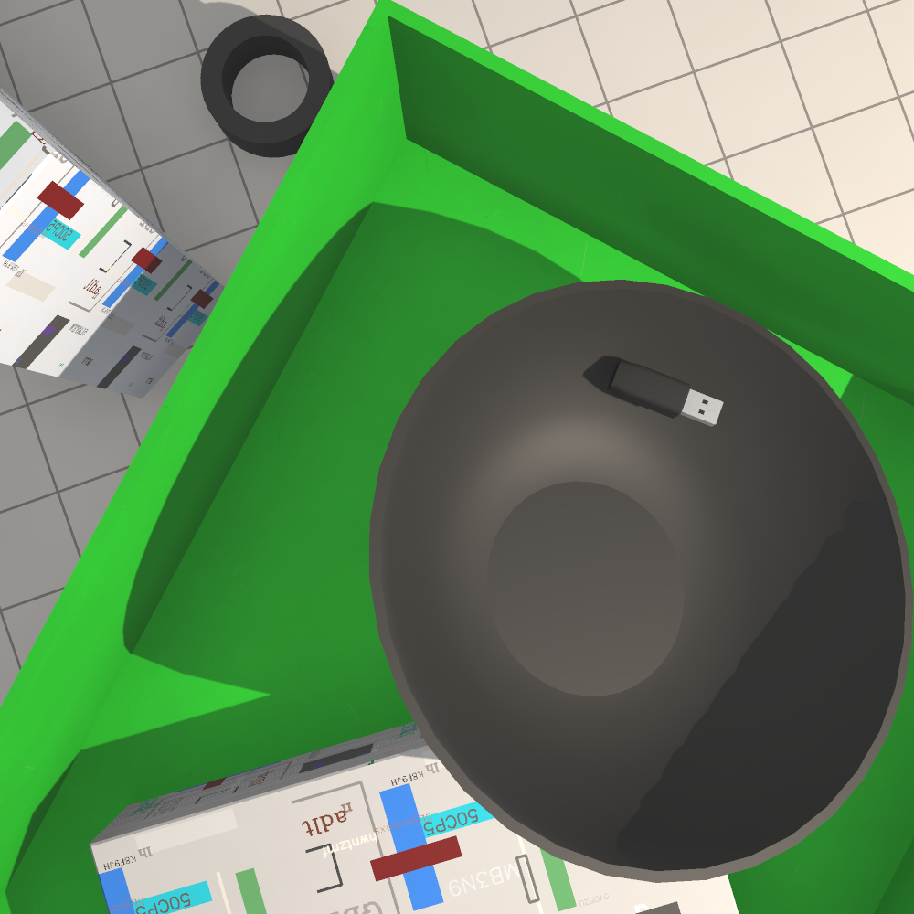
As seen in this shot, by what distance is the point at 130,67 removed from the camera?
0.440m

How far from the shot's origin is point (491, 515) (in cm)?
37.6

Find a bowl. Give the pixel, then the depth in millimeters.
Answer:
(641, 583), 389 millimeters

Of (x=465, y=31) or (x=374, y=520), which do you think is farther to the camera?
(x=465, y=31)

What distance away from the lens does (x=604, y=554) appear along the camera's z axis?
1.269 ft

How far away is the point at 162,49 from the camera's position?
0.440 m

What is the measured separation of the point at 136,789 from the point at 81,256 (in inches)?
8.87

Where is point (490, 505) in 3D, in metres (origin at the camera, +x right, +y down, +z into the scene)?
(0.011, 0.016, 0.377)

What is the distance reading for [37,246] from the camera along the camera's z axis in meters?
0.269

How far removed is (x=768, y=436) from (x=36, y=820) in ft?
0.969

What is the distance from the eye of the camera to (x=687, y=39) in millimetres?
440

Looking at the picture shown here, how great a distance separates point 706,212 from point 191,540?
0.728 feet

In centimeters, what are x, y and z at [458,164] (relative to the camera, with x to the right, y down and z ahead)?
(0.1, -11.0, 43.3)

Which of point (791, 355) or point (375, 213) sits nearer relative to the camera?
point (791, 355)

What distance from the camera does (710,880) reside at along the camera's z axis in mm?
385

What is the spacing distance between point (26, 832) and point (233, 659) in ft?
0.309

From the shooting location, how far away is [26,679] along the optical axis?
31.6cm

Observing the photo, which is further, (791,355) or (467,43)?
(791,355)
